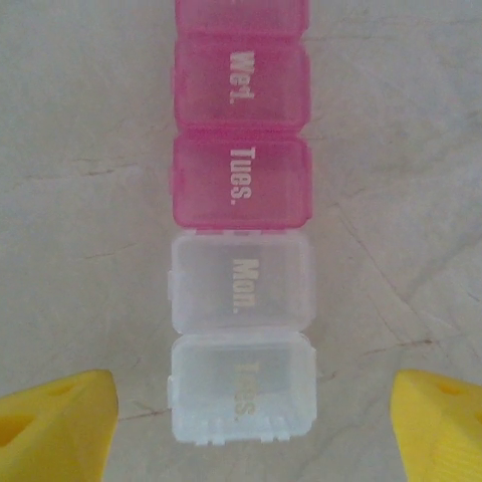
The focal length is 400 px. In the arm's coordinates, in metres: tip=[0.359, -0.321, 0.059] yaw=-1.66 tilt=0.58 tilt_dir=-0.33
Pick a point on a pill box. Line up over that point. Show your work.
Pill box: pixel (241, 182)
Going straight down, the gripper lands at: (243, 374)
Offset right in the image ≈ -0.001 m
Offset up in the image ≈ 0.054 m
Image right, in the arm's axes = (cos(yaw), sin(yaw)) = (cos(-1.66), sin(-1.66)) = (-0.089, -0.996)
Image up, in the arm's axes = (-sin(yaw), cos(yaw)) = (0.996, -0.089)
Move = offset right × image right + offset up × image up = -0.001 × (-0.089, -0.996) + 0.054 × (0.996, -0.089) = (0.054, -0.004) m
New position = tip + move = (0.359, -0.321) + (0.054, -0.004) = (0.413, -0.325) m
Length of the move = √(0.054² + (-0.004)²) = 0.054 m
Already lined up (within 0.02 m)? 0.054 ≥ 0.02, so no
